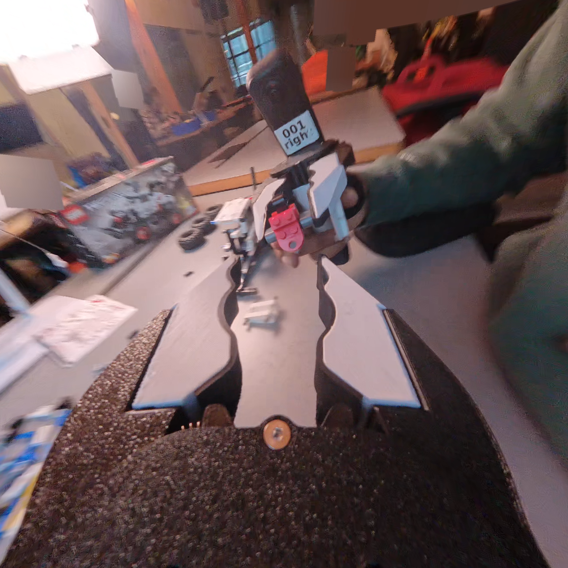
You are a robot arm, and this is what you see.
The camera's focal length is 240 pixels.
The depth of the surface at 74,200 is 0.457 meters.
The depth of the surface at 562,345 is 0.146 meters.
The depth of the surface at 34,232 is 0.918 meters.
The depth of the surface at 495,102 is 0.276 meters.
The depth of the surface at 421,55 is 3.426 meters.
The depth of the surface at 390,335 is 0.083 meters.
